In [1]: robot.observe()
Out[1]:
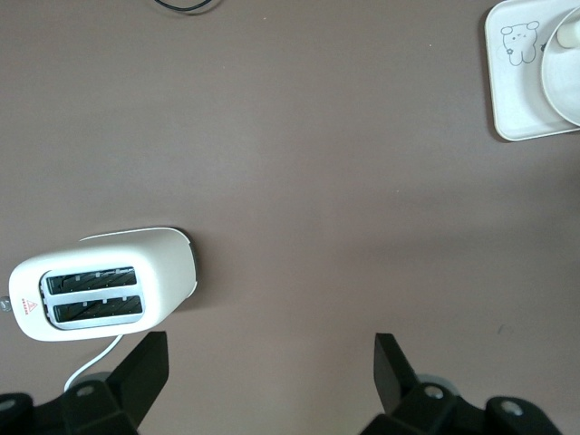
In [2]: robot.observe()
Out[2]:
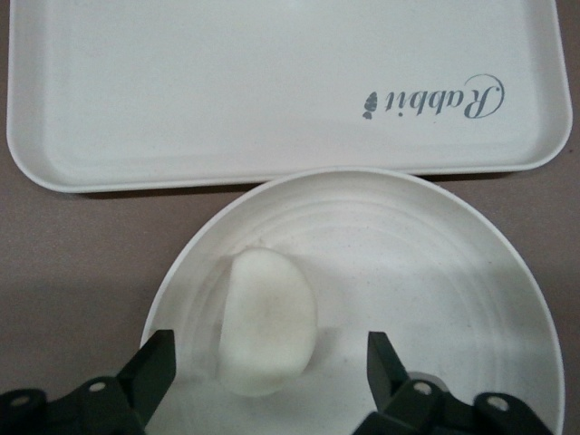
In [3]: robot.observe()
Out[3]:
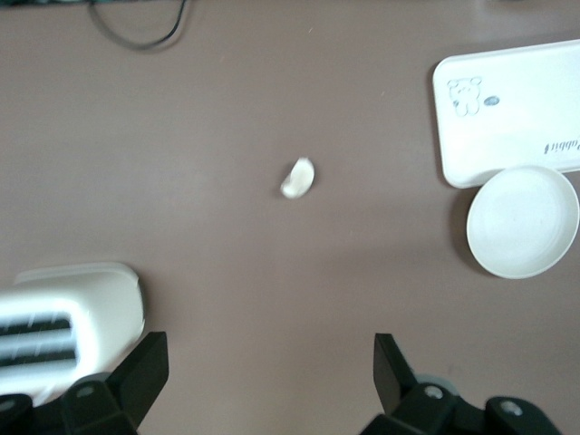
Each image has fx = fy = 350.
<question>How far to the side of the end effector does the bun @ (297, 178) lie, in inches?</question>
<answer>0.7 inches to the right</answer>
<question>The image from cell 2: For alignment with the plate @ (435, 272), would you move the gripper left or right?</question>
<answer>right</answer>
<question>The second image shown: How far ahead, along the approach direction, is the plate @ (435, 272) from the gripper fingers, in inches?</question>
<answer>0.9 inches</answer>
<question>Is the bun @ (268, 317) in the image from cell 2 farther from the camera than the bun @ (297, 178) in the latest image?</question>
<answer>no</answer>
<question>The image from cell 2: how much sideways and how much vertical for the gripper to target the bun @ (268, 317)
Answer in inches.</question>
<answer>0.0 inches to the left, 0.8 inches up</answer>
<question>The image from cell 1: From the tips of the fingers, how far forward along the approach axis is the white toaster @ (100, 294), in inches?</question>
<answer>13.4 inches</answer>
